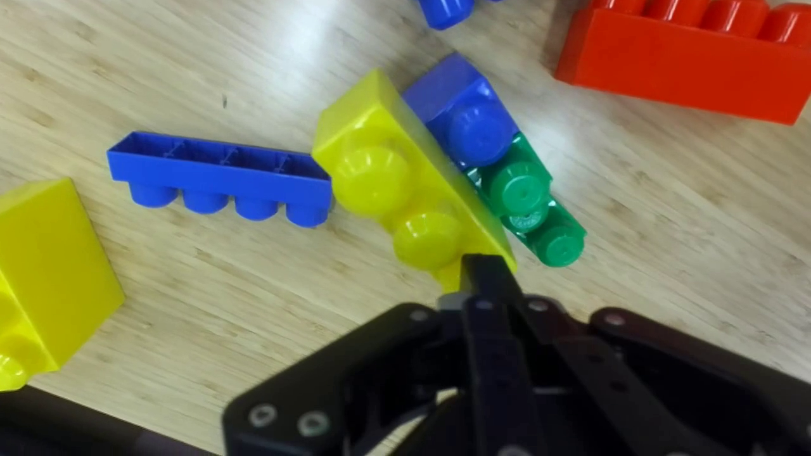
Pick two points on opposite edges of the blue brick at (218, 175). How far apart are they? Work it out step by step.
Actual span ≈ 4.5 cm
Endpoints: (214, 212), (223, 142)
Apparent span = √((223 - 214)² + (212 - 142)²) = 71 px
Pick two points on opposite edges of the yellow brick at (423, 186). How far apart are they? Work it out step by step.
Actual span ≈ 4.0 cm
Endpoints: (378, 223), (452, 164)
Apparent span = √((452 - 378)² + (223 - 164)²) = 95 px
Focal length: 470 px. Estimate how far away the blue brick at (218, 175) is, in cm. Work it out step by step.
Depth = focal length × actual span / apparent span = 470 × 4.5 / 71 = 29.8 cm
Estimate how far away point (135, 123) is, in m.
0.30
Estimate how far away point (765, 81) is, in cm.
24.2
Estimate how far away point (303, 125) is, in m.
0.29
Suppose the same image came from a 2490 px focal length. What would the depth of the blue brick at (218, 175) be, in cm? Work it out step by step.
Depth = focal length × actual span / apparent span = 2490 × 4.5 / 71 = 157.8 cm
